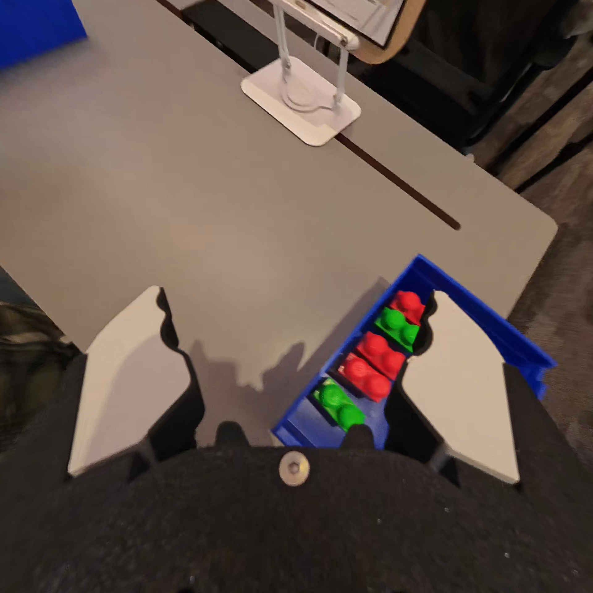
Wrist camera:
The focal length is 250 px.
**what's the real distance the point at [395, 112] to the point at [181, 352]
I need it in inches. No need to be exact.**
27 inches.

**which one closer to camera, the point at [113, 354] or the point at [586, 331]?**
The point at [113, 354].

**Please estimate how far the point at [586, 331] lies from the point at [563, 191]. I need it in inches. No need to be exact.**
36 inches.

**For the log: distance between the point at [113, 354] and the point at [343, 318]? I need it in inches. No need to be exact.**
14 inches.

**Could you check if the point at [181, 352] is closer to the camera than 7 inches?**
Yep.

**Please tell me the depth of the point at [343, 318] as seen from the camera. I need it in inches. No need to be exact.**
16 inches.

